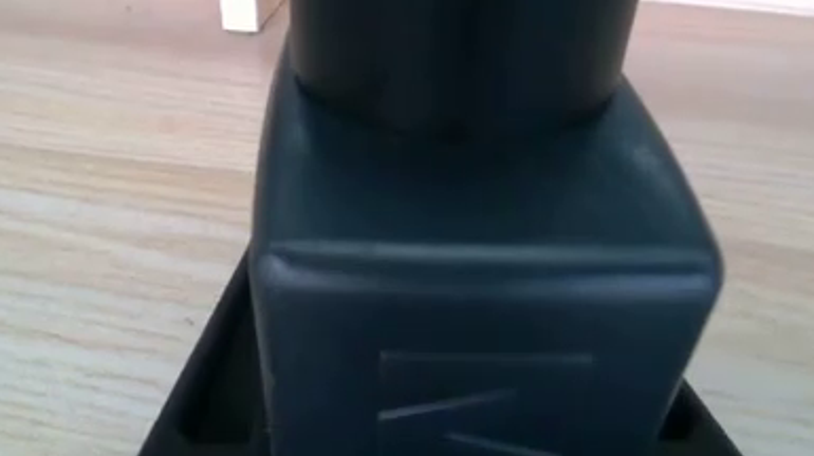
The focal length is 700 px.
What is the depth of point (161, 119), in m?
0.273
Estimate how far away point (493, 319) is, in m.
0.057
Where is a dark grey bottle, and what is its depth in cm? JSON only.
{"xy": [487, 254], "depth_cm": 5.5}
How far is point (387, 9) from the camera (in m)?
0.060
